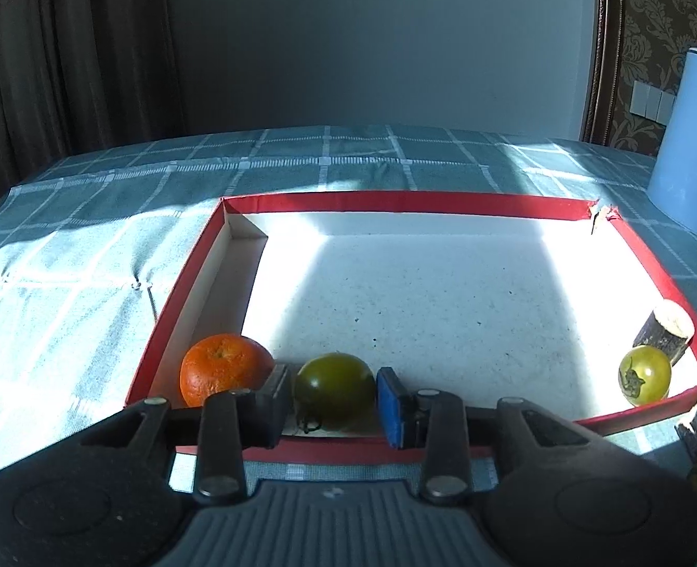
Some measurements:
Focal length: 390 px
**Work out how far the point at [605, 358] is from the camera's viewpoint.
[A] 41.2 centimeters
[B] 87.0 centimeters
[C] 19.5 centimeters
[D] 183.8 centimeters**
C

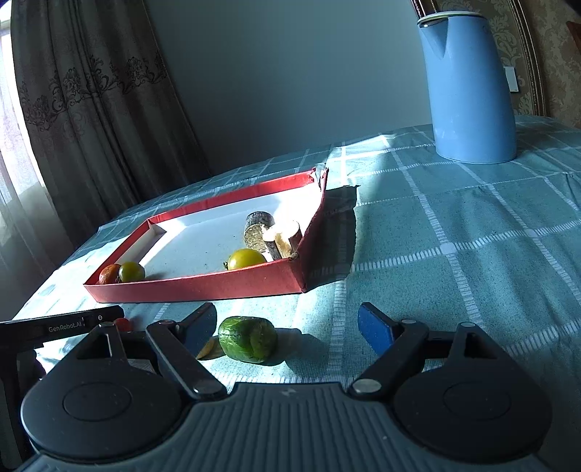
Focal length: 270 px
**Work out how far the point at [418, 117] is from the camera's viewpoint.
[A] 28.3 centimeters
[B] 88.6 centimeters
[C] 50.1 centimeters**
B

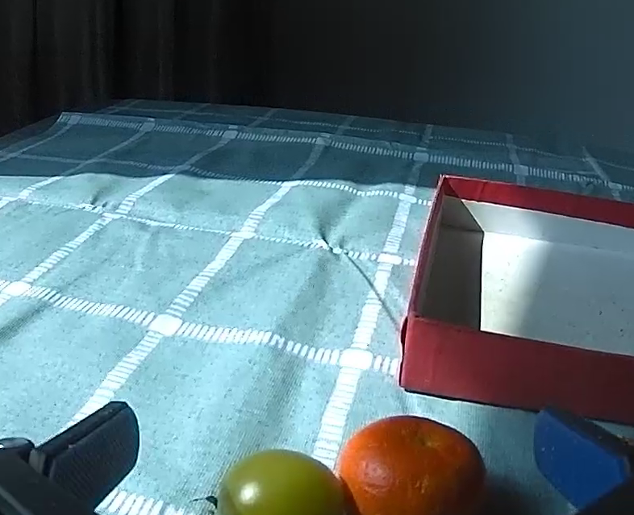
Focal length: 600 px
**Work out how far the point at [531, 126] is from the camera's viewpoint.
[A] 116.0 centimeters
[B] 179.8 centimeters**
A

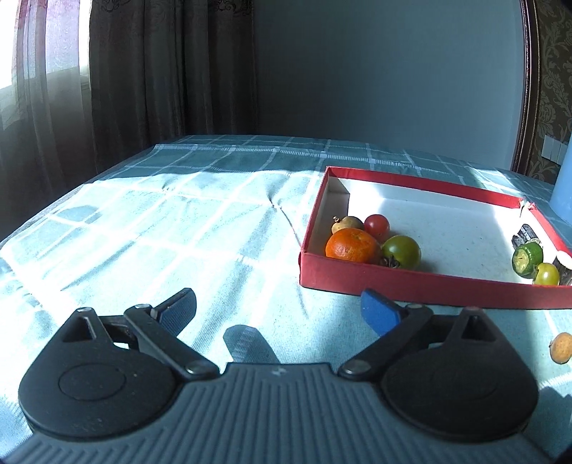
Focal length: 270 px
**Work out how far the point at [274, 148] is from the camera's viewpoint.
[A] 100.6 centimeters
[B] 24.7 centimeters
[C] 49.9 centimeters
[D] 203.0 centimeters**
C

